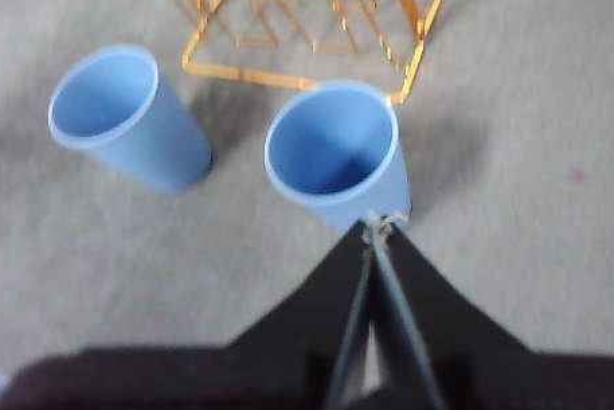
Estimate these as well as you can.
In the photo, does the blue cup at [98, 117] appear to the left of the hand? Reply YES or NO.
YES.

Is the gripper going to be short of the blue cup at [98, 117] even after moving 0.2 m in the direction it points? Reply YES or NO.
YES.

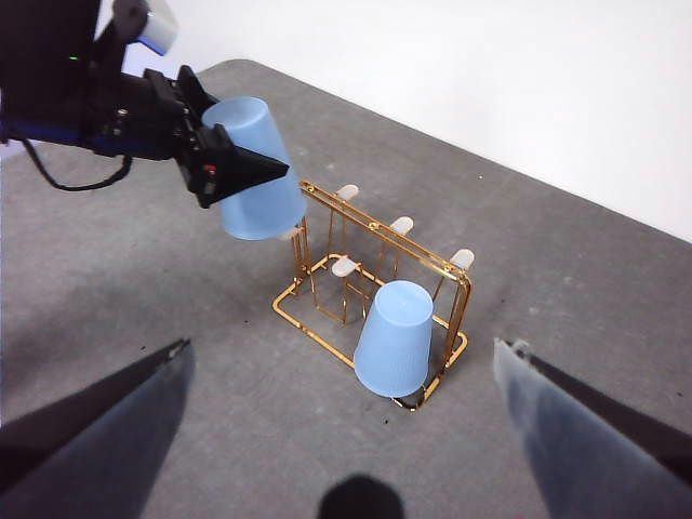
In the photo, does the light blue ribbed cup at [393, 351] appear to the left of the hand? Reply YES or NO.
NO.

Is the gripper going to be short of the light blue ribbed cup at [393, 351] even after moving 0.47 m in the direction it points? Reply YES or NO.
NO.

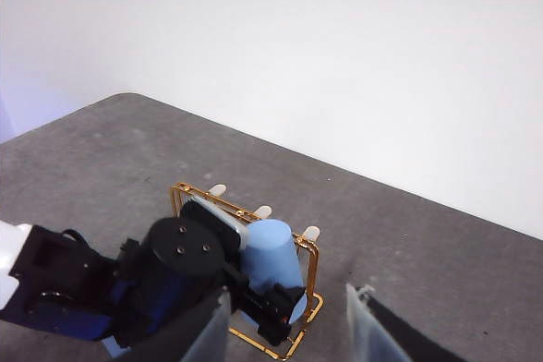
In the photo, does the light blue ribbed cup appear to the left of the hand? Reply YES or NO.
YES.

Is the gripper going to be short of the light blue ribbed cup even after moving 0.39 m in the direction it points? Reply YES or NO.
NO.

